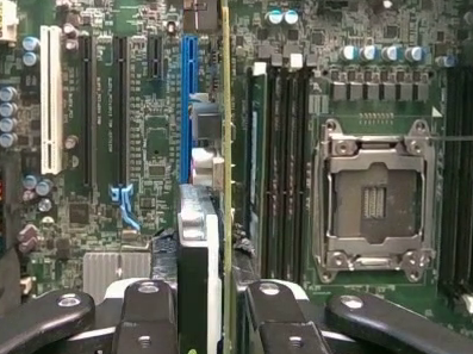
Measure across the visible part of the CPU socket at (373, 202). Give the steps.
Real span ≈ 8.4 cm
Endpoints: (373, 135), (373, 269)
Span in pixels = 269 - 135 = 134 px
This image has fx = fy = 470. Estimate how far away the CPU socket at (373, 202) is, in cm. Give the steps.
Distance = focal length * real span / span in pixels = 470 * 8.4 / 134 = 29.5 cm
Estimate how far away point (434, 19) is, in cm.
28.5
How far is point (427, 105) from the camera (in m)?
0.288
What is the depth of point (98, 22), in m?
0.282
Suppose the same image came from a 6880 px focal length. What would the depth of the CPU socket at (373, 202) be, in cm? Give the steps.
Distance = focal length * real span / span in pixels = 6880 * 8.4 / 134 = 431.3 cm
